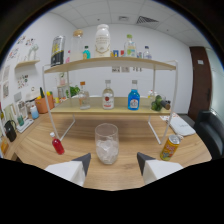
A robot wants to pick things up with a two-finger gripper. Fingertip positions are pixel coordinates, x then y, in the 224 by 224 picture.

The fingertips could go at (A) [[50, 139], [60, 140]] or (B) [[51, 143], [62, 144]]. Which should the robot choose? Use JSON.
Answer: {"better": "A", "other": "slips"}

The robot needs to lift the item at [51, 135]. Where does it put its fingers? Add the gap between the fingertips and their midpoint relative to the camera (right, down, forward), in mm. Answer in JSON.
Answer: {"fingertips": [[48, 140], [61, 140]], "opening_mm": 63, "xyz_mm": [-217, 105, 267]}

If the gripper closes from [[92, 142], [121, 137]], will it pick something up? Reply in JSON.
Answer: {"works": true}

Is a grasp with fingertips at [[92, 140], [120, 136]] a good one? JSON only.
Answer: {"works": true}

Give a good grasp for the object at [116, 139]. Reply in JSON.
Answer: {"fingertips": [[91, 138], [121, 136]]}

